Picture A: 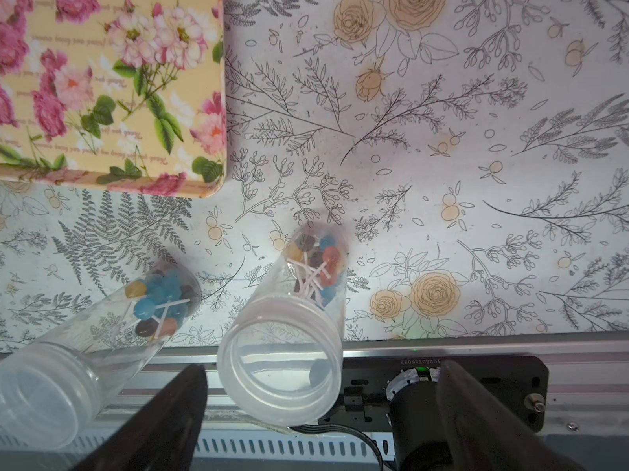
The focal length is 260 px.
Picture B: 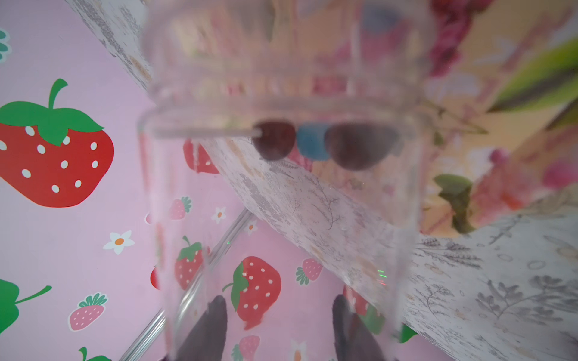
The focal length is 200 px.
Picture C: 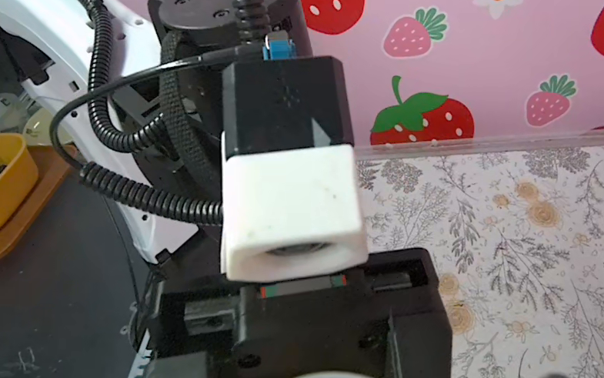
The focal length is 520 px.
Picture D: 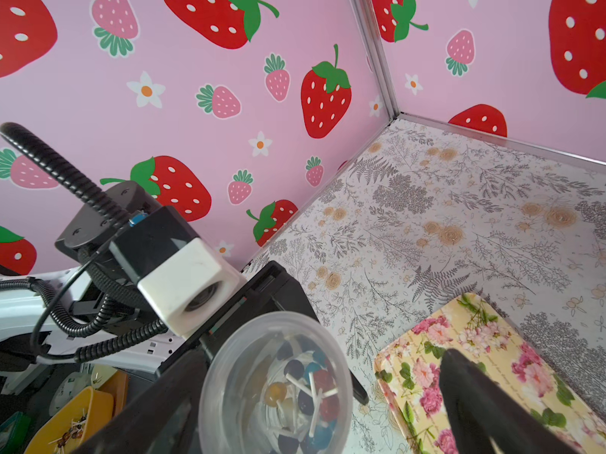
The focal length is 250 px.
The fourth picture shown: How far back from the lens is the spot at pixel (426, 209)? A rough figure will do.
Approx. 560 mm.
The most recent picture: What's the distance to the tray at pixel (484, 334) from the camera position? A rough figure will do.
Approx. 383 mm.
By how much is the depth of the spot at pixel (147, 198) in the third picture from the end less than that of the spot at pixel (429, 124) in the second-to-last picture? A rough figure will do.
300 mm.
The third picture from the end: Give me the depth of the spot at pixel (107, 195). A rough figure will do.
Approx. 445 mm.
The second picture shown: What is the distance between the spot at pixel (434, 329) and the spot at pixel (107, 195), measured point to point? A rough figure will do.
Approx. 689 mm.
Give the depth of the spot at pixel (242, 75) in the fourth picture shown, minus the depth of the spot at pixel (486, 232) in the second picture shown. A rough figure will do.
492 mm.
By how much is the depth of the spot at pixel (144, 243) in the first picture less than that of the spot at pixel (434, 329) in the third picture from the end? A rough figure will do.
98 mm.
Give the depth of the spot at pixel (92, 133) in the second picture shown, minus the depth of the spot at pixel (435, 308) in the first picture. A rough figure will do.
163 mm.
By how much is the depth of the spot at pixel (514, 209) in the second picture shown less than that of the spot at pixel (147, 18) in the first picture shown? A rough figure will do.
105 mm.
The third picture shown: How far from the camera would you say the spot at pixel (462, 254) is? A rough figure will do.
Approx. 645 mm.
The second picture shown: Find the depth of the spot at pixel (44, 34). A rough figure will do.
Approx. 309 mm.
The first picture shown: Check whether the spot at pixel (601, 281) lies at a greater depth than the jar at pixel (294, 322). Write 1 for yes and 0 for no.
1
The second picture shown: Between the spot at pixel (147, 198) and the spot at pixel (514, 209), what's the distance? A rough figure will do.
Approx. 609 mm.
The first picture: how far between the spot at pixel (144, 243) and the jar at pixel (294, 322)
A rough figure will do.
Approx. 198 mm.
